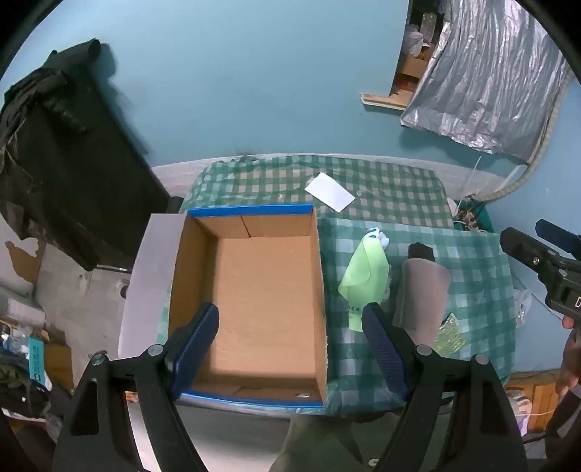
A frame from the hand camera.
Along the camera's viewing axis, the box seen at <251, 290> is 0.415 m out.
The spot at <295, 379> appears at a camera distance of 0.341 m.
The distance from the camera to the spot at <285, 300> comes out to 0.405 m.
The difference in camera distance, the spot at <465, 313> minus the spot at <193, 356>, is 0.287 m.
